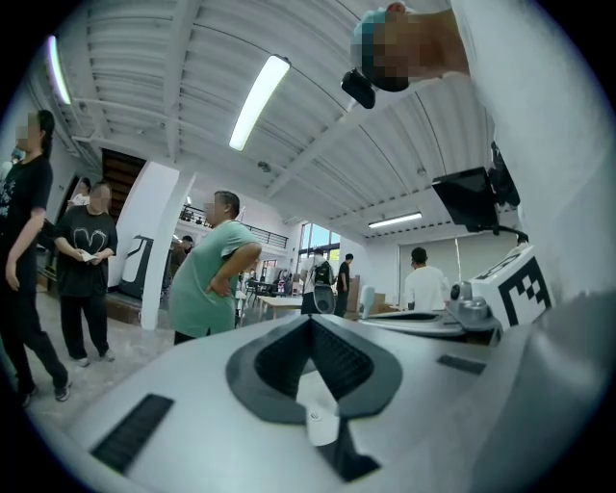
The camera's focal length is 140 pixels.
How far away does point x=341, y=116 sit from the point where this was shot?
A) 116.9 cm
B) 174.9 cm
A)
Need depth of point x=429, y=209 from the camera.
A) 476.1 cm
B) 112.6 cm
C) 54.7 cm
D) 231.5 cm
D)
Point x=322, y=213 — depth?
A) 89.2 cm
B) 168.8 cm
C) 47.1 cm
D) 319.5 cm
D)
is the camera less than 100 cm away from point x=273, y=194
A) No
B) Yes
A)
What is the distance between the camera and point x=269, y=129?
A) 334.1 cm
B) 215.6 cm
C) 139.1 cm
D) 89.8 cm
C)
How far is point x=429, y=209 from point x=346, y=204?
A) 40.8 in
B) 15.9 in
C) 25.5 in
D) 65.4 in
D)
